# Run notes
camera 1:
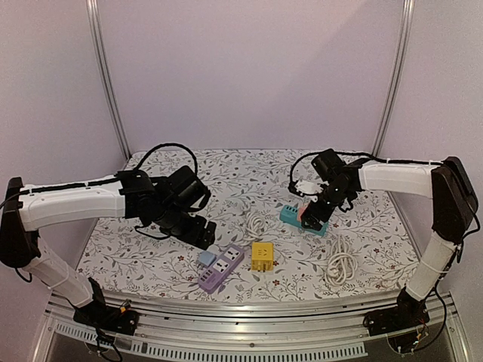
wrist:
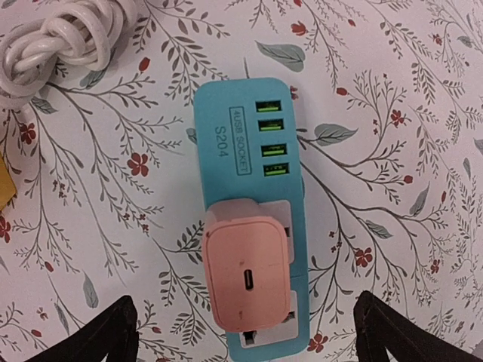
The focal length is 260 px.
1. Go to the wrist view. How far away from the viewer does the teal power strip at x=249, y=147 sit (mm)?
121 mm.
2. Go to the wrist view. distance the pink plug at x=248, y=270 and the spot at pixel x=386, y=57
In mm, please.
186 mm.
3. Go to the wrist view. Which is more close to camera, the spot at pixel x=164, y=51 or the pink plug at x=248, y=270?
The pink plug at x=248, y=270.
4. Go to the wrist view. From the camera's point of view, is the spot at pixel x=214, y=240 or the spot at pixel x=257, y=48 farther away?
The spot at pixel x=257, y=48.
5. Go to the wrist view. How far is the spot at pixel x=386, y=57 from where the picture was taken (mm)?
164 mm.
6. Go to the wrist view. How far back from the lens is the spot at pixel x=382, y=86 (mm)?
164 mm.
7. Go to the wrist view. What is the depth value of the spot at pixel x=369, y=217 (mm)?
165 mm.
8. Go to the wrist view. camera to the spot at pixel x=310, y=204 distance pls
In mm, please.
159 mm.
